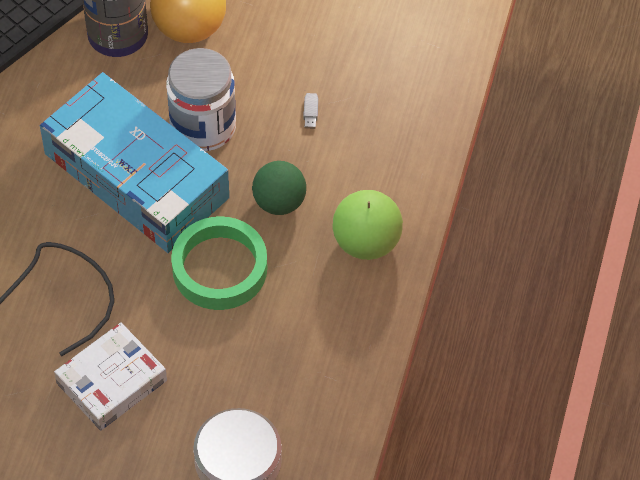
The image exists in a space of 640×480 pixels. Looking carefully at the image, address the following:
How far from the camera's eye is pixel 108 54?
7.616 ft

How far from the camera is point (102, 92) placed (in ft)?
7.32

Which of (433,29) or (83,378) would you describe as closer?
(83,378)

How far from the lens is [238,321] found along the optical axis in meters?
2.15

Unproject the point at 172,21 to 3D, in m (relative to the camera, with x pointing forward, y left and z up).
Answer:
(2.282, 0.159, 0.236)

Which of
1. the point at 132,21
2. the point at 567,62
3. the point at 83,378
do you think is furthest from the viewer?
the point at 567,62

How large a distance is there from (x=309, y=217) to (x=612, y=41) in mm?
1055

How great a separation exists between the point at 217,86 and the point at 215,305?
227 mm

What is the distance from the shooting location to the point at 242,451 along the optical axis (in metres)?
2.04

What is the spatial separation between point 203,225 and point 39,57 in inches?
11.76

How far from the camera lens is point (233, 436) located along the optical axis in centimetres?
204.5

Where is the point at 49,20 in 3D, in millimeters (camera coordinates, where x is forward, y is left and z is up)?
(2332, 299, 242)

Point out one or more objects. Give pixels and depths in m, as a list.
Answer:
- ball (279,187): 2.174 m
- can (237,447): 2.039 m

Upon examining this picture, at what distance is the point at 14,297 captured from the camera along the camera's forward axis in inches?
85.19

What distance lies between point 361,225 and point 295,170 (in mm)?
101

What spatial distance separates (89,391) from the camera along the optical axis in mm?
2078

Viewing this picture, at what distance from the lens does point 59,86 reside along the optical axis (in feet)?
7.55
